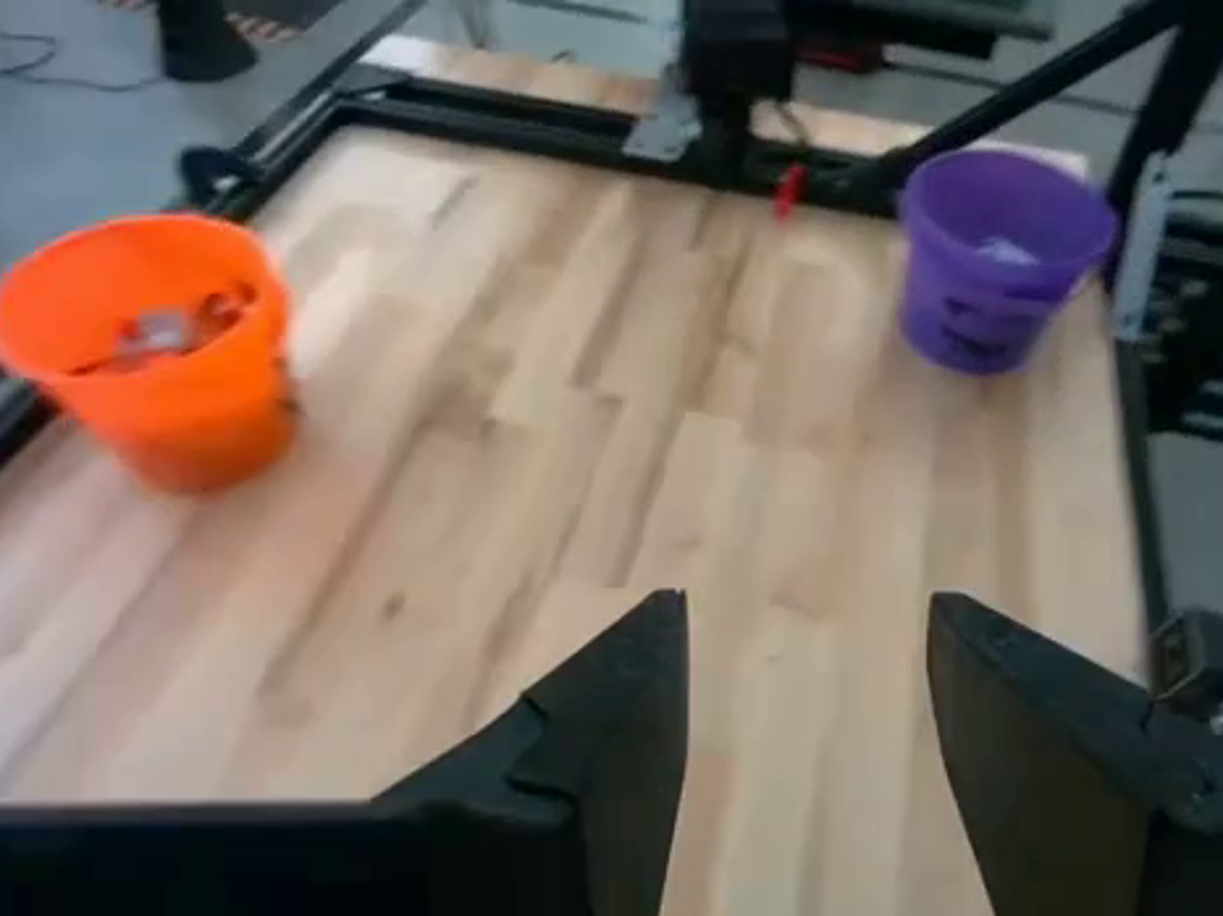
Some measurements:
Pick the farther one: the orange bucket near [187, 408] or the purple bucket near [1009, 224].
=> The purple bucket, by depth.
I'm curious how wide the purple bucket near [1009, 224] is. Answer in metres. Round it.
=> It's about 0.13 metres across.
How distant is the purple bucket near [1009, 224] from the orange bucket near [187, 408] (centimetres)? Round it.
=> About 59 centimetres apart.
